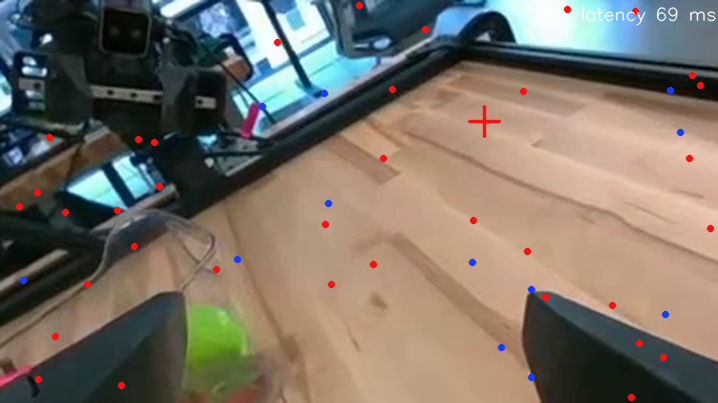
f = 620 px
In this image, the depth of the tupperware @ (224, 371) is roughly 37.1 centimetres.
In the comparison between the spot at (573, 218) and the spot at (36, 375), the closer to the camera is the spot at (36, 375).
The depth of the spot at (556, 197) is 43.2 centimetres.
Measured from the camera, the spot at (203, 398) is 36.1 centimetres away.
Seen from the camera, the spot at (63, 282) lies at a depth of 70.7 centimetres.
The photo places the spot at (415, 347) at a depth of 36.2 centimetres.
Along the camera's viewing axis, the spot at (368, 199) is 55.8 centimetres out.
